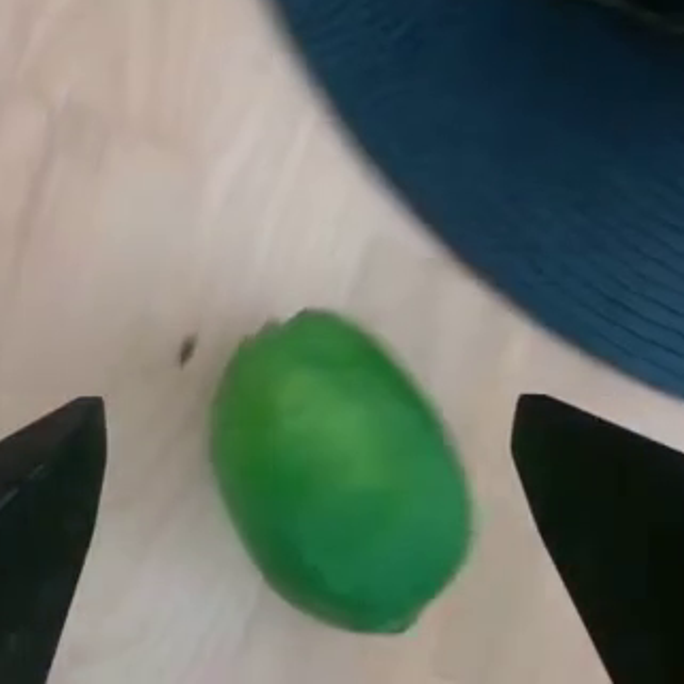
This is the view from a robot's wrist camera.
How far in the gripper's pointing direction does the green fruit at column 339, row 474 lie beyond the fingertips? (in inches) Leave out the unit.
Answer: 0.3
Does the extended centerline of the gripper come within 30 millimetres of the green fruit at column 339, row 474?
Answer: Yes.
